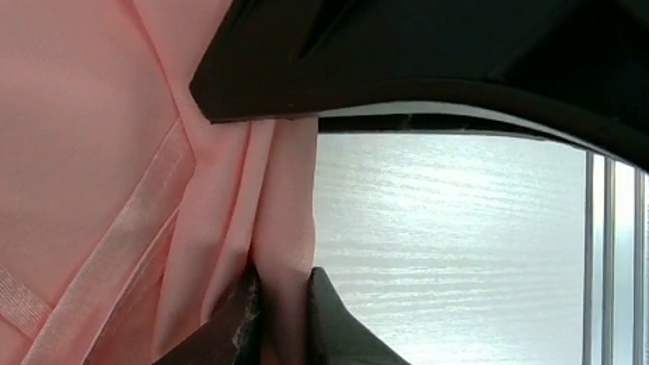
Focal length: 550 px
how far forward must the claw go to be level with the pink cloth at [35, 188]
The axial distance from the jaws to the pink cloth at [35, 188] is 6 mm.
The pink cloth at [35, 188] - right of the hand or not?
no
